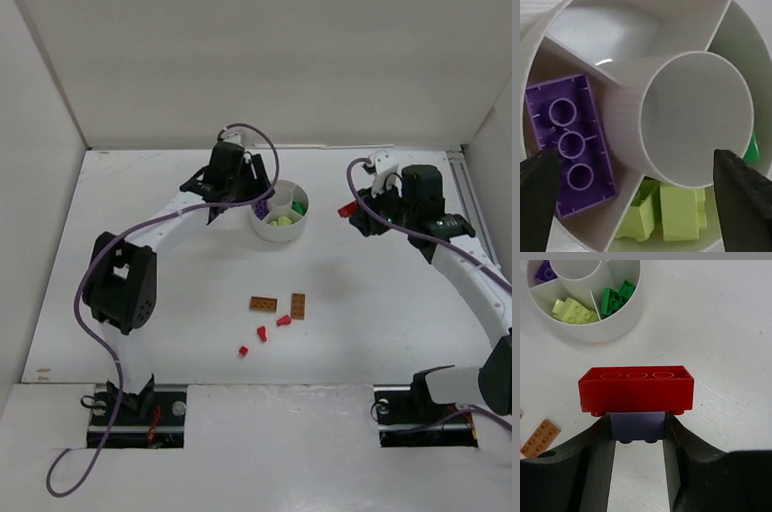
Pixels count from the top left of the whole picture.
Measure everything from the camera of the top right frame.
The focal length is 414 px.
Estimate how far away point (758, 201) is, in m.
0.093
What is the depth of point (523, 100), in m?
0.177
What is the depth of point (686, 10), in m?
0.244
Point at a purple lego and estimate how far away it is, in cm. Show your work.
Pixel: (574, 144)
Edge pixels: (553, 79), (590, 208)
Span in the image = sqrt((590 - 553)^2 + (208 - 79)^2) = 134 px
Physical span: about 6.4 cm
Depth = focal length * physical span / span in the image = 414 * 6.4 / 134 = 19.8 cm
